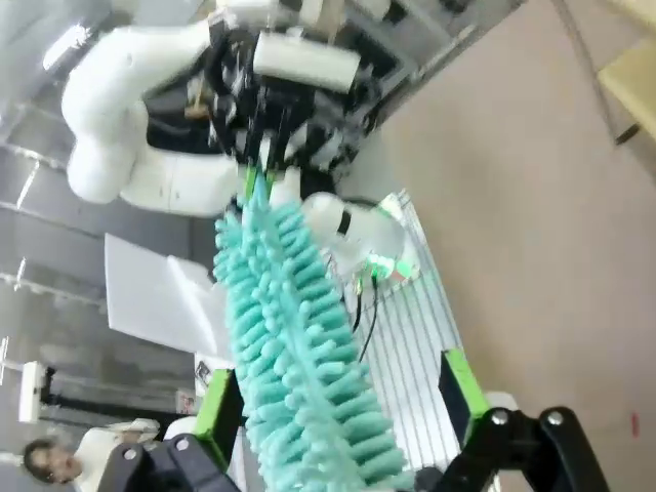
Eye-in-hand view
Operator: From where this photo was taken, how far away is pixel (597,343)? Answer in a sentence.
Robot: The estimated depth of pixel (597,343) from the camera is 0.385 metres.
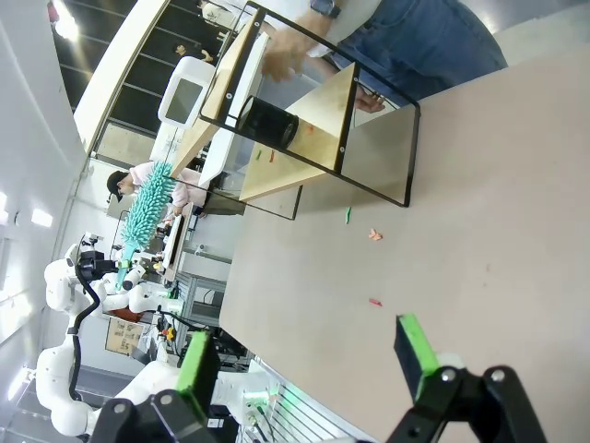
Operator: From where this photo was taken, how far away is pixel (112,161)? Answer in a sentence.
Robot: The estimated depth of pixel (112,161) from the camera is 4.660 metres.
